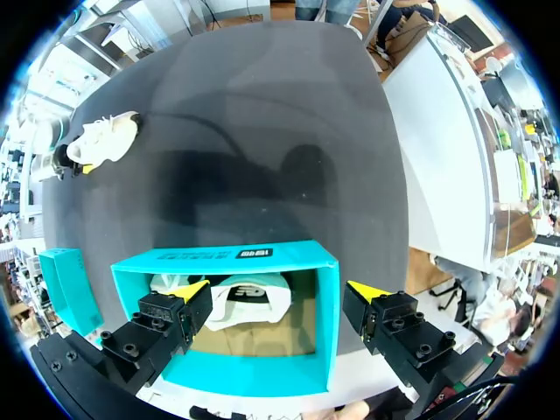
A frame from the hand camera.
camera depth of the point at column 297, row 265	218 mm
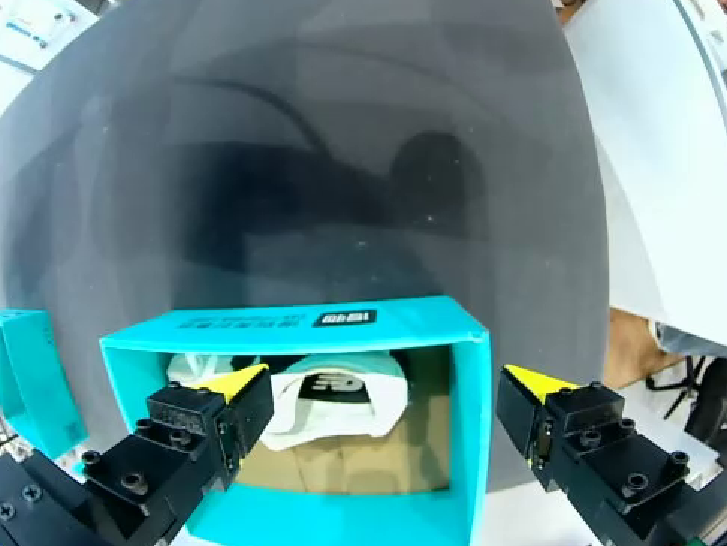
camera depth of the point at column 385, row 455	377 mm
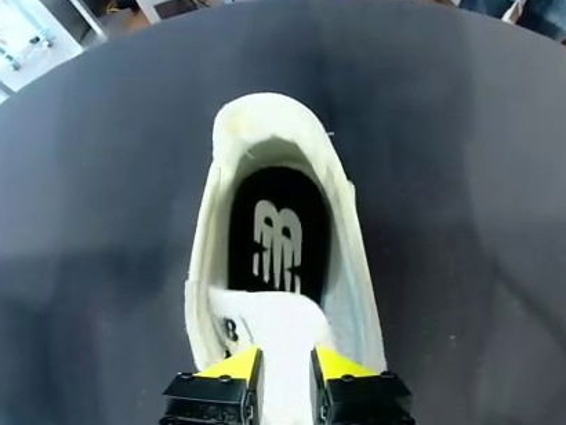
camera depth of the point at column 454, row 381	172 mm
